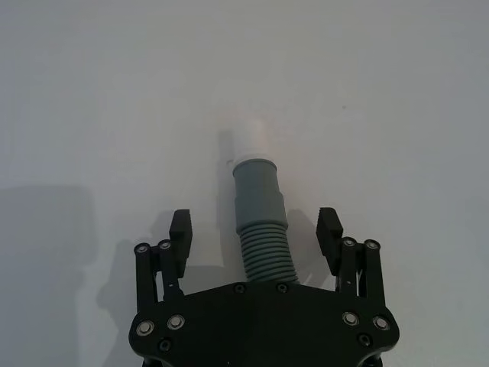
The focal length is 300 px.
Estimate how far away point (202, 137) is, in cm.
20.3
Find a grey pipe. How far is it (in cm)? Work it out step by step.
Pixel: (260, 245)
Endpoints: (236, 228), (286, 219)
Apparent span = sqrt((286 - 236)^2 + (228 - 219)^2) = 51 px
Actual span ≈ 2.6 cm
Depth = focal length * actual span / apparent span = 300 * 2.6 / 51 = 15.3 cm
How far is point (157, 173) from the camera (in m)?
0.190
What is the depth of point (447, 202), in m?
0.192
